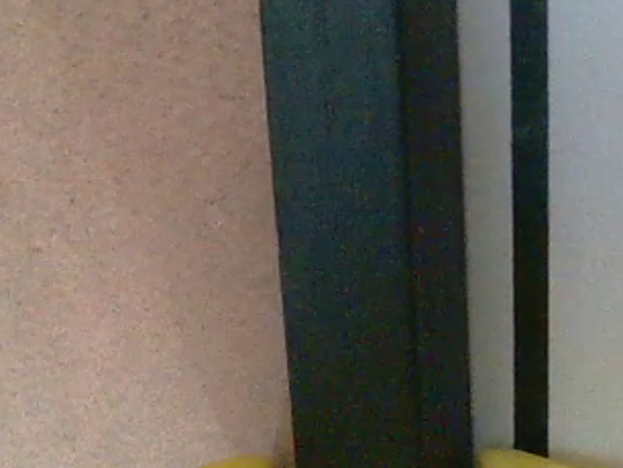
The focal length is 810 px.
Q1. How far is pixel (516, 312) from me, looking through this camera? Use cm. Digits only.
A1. 8.3

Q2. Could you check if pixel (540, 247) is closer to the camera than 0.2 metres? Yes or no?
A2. yes

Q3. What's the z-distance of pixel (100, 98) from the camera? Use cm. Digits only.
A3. 10.5

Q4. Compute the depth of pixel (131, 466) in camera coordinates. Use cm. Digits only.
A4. 11.7

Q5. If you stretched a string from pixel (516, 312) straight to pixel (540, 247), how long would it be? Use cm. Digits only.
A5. 0.7

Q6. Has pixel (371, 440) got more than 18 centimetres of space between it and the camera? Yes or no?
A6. no

